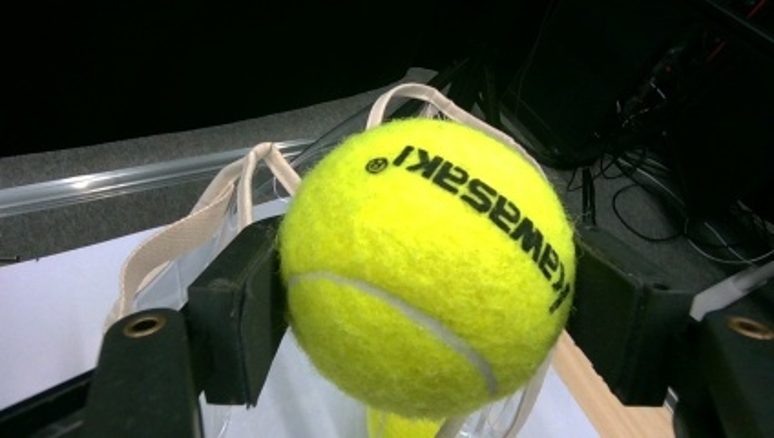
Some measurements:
distance camera to the held ball: 7 centimeters.
the held ball width estimate: 6 centimeters.
